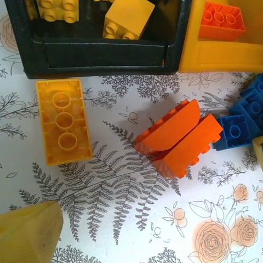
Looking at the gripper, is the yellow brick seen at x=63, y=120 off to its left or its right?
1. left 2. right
1. left
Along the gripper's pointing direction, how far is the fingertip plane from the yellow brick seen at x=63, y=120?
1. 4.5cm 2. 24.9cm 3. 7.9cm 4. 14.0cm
3. 7.9cm
